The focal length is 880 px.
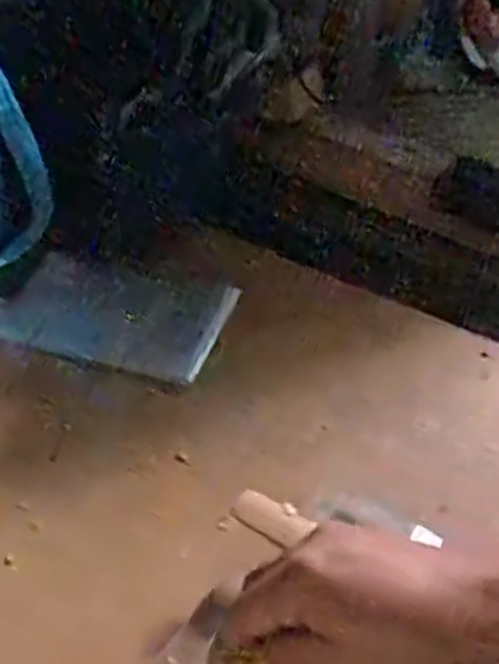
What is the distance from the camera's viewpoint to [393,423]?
676 mm

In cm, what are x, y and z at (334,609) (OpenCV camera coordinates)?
(3.9, 12.8, 39.8)

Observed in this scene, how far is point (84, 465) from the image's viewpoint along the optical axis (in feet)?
2.135

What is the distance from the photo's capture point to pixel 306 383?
700mm

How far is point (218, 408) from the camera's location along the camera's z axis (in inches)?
26.85

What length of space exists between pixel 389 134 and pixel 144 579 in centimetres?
49.5

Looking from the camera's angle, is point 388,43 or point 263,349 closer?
point 263,349

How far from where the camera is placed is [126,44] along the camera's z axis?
0.773 m

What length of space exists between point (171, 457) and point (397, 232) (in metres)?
0.294

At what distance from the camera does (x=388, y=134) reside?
2.835 feet

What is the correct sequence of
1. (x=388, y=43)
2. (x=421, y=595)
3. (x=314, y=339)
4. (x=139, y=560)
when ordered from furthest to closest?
1. (x=388, y=43)
2. (x=314, y=339)
3. (x=139, y=560)
4. (x=421, y=595)

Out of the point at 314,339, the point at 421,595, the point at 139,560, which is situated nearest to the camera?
the point at 421,595

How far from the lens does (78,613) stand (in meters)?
0.565

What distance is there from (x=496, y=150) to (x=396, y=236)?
14.2 cm

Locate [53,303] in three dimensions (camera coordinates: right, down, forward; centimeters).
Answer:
(-17.3, -2.4, 76.0)

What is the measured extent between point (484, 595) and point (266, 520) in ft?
0.604

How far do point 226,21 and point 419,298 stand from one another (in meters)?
0.301

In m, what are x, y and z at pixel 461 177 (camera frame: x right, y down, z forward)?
(0.186, -0.135, 0.815)

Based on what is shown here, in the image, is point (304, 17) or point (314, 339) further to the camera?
point (304, 17)

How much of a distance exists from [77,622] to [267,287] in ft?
1.101

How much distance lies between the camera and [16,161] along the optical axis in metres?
0.720

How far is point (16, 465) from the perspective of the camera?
0.654 metres

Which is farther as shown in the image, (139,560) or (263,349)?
(263,349)
